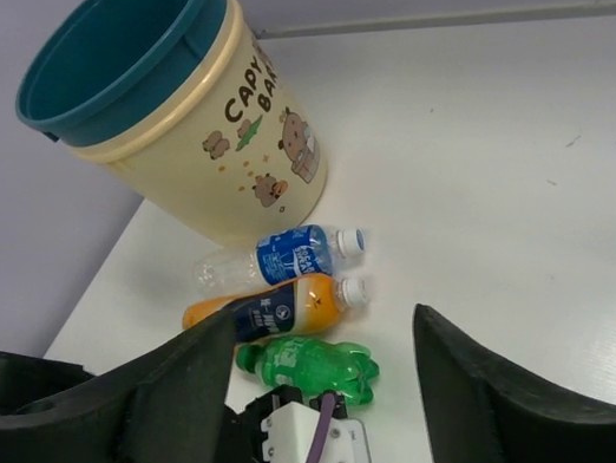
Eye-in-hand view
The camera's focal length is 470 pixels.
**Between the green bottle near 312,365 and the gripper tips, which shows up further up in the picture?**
The gripper tips are further up in the picture.

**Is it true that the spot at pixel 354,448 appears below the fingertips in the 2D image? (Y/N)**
Y.

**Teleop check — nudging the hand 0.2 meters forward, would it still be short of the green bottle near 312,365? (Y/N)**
N

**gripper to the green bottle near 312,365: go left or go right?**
From what I can see, left.

